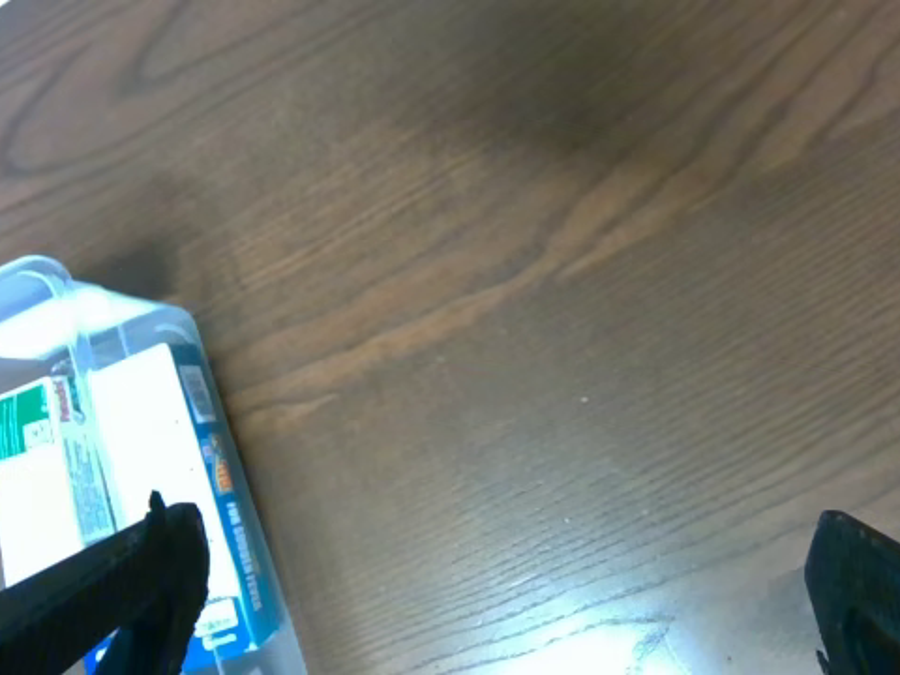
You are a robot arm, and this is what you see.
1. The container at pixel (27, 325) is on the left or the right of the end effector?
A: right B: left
B: left
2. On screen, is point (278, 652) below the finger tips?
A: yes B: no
A: yes
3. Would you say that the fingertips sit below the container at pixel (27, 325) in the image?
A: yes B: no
A: yes
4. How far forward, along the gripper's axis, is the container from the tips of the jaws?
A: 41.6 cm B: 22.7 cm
B: 22.7 cm
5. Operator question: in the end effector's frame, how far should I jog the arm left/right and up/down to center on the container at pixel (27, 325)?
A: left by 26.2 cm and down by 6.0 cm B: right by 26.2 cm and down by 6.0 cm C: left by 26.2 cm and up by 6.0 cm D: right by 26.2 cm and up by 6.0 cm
A: left by 26.2 cm and down by 6.0 cm
